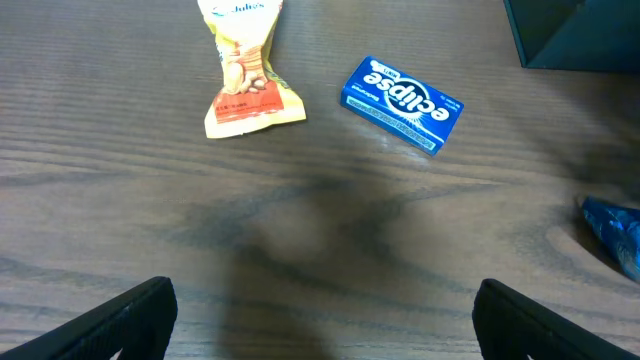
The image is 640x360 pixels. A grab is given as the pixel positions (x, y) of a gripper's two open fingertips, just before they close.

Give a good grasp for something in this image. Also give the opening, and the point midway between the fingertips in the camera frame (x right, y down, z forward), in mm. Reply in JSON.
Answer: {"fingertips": [[339, 88], [456, 137]], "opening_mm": 90, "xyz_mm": [53, -49, 232]}

